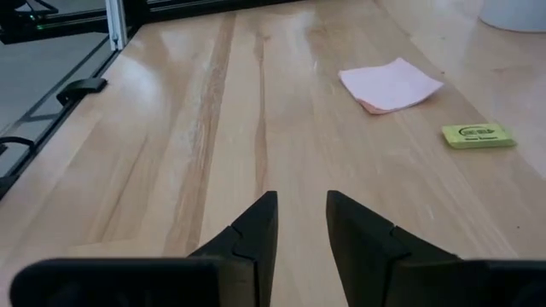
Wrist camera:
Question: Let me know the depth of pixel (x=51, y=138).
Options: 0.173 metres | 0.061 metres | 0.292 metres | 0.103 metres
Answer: 0.292 metres

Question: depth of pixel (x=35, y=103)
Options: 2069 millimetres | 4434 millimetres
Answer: 2069 millimetres

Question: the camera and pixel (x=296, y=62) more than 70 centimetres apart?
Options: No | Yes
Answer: No

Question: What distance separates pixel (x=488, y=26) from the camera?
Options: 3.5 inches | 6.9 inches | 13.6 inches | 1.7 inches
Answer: 13.6 inches

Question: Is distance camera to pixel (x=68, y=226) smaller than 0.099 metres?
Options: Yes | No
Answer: No

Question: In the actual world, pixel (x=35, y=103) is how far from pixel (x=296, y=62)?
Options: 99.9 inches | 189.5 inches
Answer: 99.9 inches

